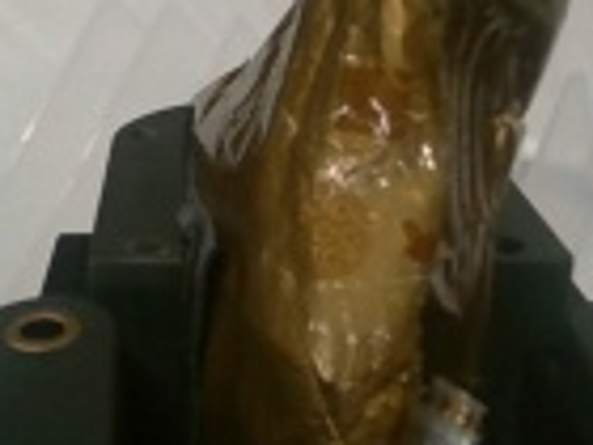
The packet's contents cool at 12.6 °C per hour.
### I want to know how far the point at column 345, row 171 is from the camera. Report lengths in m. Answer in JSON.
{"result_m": 0.070}

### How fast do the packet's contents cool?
12.6 °C per hour.

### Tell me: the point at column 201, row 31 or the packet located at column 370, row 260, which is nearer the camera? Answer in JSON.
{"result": "packet located at column 370, row 260"}

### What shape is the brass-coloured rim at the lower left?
A round ring.

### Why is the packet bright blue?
It isn't blue; it's mostly golden brown.

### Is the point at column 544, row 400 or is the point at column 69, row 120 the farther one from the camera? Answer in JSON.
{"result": "point at column 69, row 120"}

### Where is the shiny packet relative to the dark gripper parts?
The shiny packet is between the dark gripper parts.

